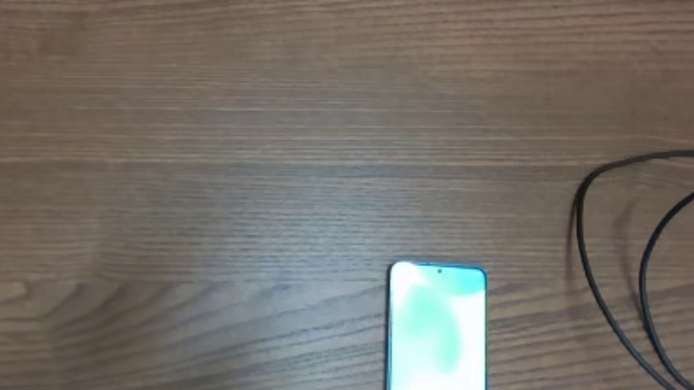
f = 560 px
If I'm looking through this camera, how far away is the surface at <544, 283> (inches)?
around 18 in

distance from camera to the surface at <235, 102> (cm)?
around 43 cm

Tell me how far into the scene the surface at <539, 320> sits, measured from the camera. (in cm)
around 45 cm

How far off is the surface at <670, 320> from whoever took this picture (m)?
around 0.47 m

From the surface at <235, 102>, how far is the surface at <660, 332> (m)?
around 0.38 m

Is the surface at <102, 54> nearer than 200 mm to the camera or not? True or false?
false

